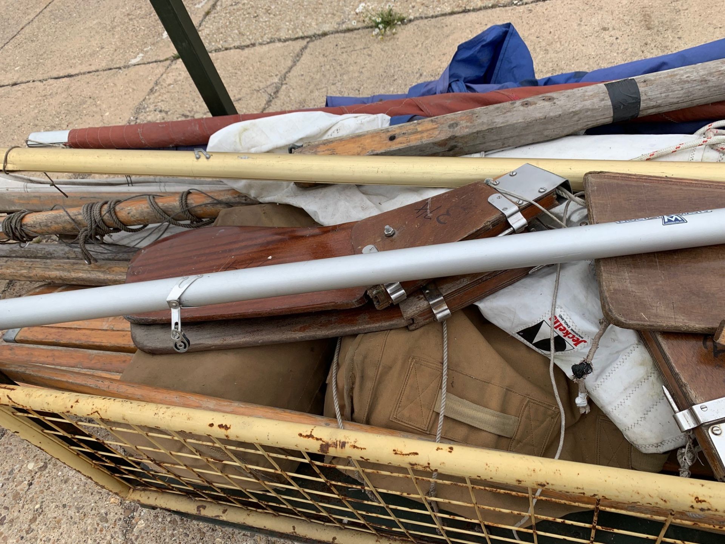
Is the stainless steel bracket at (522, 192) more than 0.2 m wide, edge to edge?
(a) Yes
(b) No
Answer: (b) No
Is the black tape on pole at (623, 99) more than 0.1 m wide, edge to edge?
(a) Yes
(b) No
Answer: (b) No
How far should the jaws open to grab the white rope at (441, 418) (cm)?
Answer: 0.9 cm
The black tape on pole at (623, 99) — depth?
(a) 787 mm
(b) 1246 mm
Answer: (b) 1246 mm
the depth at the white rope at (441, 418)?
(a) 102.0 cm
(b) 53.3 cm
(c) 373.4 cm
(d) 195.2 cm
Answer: (a) 102.0 cm
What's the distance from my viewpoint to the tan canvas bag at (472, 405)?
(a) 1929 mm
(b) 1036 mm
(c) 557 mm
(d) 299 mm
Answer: (b) 1036 mm
